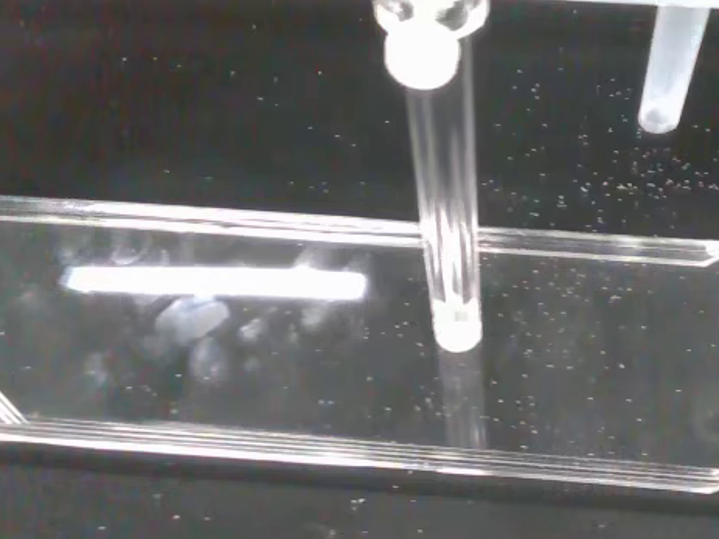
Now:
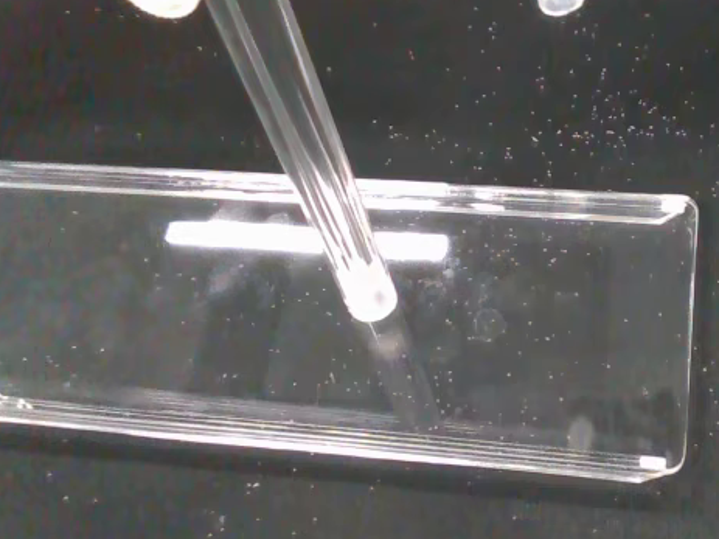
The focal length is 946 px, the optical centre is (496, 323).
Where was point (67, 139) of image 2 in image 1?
[140, 182]
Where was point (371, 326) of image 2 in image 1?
[458, 356]
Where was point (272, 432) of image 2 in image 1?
[371, 452]
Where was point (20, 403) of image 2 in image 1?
[126, 428]
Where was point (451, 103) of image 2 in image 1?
[503, 156]
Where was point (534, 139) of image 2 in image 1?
[584, 189]
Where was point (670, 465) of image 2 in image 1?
out of view
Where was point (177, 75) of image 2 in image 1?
[242, 125]
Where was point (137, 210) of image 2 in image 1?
[224, 248]
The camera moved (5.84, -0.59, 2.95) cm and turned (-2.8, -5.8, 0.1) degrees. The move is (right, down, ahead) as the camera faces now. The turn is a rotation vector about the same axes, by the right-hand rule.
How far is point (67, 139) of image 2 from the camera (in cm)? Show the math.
In image 1: (140, 182)
Lens distortion: small
With the camera's turn undone = (140, 182) rotated by (2.8, 5.8, -0.1) degrees = (243, 140)
Parallax in x = 243 - 67 = 176 px
Pixels from centre = 243 - 496 = -253 px
Depth = (focal length * move right - pixels from centre * move ahead) / parallax = (946 * 5.84 - (-253) * 2.95) / 176 = (5524.64 - (-746.35)) / 176 = 6270.99 / 176 = 35.6 cm
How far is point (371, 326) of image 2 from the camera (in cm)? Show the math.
In image 1: (458, 356)
Lens distortion: small
With the camera's turn undone = (458, 356) rotated by (2.8, 5.8, -0.1) degrees = (554, 310)
Parallax in x = 554 - 371 = 183 px
Pixels from centre = 554 - 496 = 58 px
Depth = (focal length * move right - pixels from centre * move ahead) / parallax = (946 * 5.84 - 58 * 2.95) / 183 = (5524.64 - 171.1) / 183 = 5353.54 / 183 = 29.3 cm
